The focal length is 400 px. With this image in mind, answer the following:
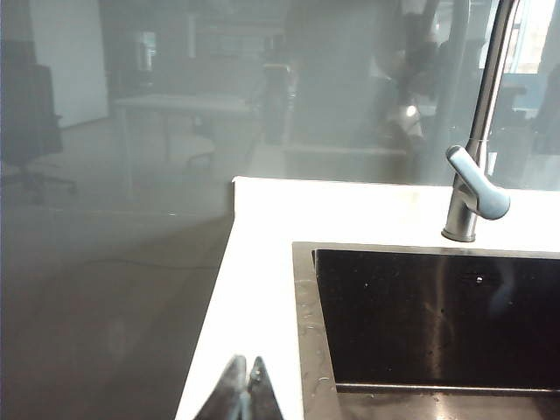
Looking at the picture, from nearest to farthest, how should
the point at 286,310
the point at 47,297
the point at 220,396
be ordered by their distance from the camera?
the point at 220,396 < the point at 286,310 < the point at 47,297

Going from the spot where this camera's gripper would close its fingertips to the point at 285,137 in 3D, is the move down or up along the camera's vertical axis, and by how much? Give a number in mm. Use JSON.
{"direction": "up", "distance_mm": 151}

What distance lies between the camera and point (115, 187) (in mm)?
629

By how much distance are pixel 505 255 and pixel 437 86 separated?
262mm

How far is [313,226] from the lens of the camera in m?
0.60

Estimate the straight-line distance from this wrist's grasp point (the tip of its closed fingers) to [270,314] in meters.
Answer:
0.29

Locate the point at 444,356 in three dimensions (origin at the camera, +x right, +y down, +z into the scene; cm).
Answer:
(21.3, 19.8, 54.4)

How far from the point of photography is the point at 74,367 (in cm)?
74.3

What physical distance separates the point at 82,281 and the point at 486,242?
2.116 ft

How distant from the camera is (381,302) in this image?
520 millimetres

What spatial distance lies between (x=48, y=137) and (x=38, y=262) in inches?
8.47

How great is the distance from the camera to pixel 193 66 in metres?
0.57

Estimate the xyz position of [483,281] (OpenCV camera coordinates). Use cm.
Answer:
(25.1, 9.0, 51.1)

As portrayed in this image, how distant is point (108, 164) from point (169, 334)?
1.059ft

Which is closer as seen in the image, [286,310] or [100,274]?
[286,310]

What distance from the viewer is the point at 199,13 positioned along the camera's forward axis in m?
0.55

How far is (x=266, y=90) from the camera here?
0.59 metres

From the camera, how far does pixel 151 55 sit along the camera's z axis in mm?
566

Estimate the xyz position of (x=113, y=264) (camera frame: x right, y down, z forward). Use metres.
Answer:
(-0.294, 0.091, 0.674)

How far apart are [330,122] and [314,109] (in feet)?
0.10

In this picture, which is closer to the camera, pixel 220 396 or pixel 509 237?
pixel 220 396

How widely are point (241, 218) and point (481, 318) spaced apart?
36.6 centimetres

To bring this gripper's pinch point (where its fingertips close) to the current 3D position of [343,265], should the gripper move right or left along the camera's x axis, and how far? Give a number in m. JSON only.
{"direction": "right", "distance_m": 0.081}

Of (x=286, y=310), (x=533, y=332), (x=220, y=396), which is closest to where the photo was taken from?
(x=220, y=396)

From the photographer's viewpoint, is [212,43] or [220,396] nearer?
[220,396]

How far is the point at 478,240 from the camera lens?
1.859 ft

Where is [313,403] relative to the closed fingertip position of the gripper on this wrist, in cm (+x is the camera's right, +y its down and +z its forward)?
(2.7, 9.2, 17.4)
